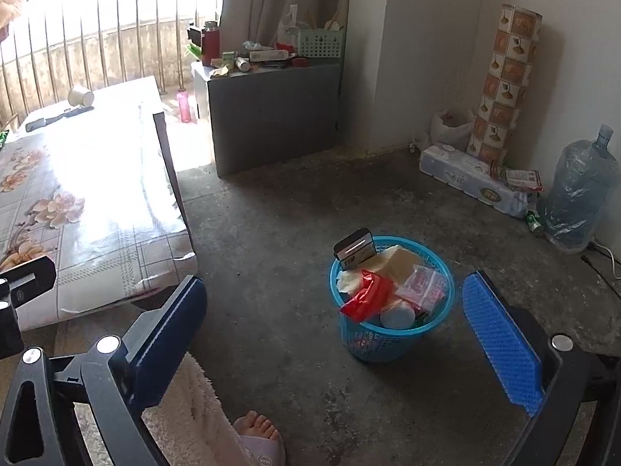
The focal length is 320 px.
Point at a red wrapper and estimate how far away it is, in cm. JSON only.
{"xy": [367, 297], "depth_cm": 52.9}
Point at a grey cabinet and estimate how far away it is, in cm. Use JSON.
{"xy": [274, 112], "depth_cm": 121.4}
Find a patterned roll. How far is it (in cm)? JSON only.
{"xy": [503, 86], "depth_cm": 112.2}
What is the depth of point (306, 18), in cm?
123.9
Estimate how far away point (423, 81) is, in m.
1.392
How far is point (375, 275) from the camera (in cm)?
55.6
